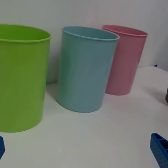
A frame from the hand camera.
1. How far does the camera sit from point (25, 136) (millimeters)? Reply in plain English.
From the viewpoint of this photo, point (25, 136) is 436 millimeters away.
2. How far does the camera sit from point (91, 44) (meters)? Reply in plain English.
From the lens, point (91, 44) is about 0.464 meters away.
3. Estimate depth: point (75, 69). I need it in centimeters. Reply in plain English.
In camera coordinates, point (75, 69) has a depth of 50.2 centimeters.
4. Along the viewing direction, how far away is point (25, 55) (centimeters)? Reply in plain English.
From the lens, point (25, 55) is about 37.5 centimeters away.
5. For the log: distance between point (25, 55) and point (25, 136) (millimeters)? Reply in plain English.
From point (25, 55) to point (25, 136) it is 182 millimeters.
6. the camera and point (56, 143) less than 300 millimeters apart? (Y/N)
N
